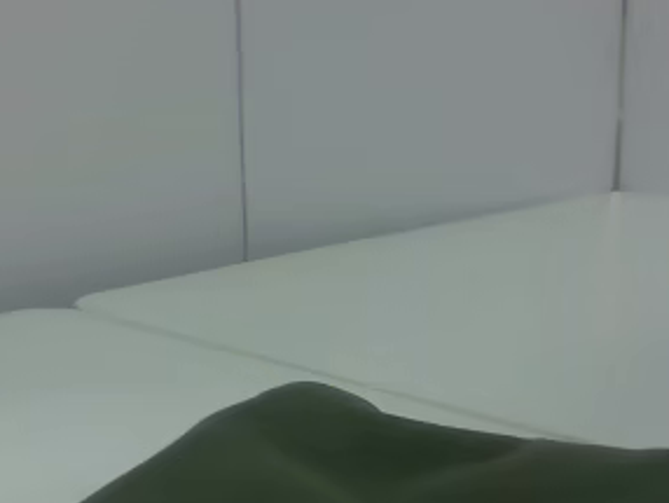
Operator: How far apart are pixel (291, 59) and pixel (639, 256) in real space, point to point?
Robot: 29.7 cm
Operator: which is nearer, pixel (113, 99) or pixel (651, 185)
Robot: pixel (113, 99)
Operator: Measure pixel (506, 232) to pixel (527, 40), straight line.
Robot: 18.5 cm
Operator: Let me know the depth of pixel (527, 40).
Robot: 124.2 cm
